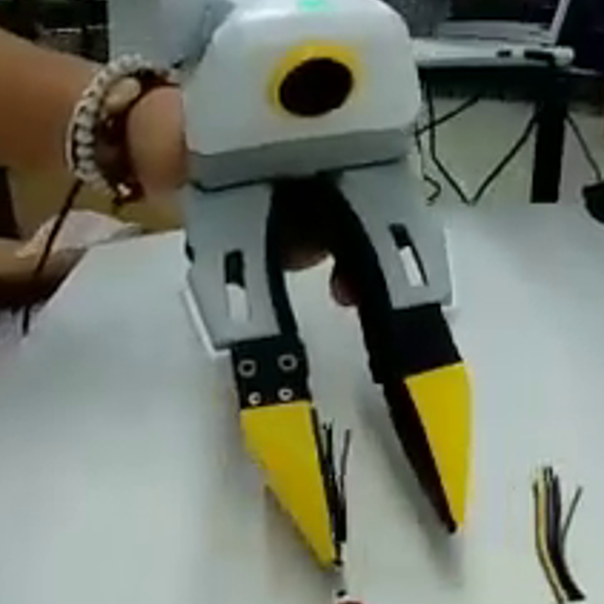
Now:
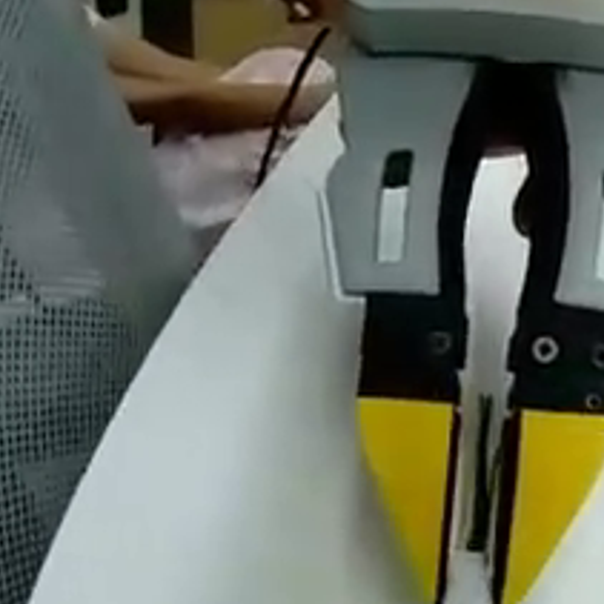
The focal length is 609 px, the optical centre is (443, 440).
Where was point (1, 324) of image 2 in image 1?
out of view
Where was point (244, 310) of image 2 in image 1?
out of view
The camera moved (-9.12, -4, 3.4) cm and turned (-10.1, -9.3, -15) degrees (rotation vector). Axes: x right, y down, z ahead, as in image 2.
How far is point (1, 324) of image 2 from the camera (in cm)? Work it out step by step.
In image 1: out of view, so can't triangulate
Depth ≈ 16.3 cm
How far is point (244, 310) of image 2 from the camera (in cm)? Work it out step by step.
In image 1: out of view, so can't triangulate
Depth ≈ 23.3 cm
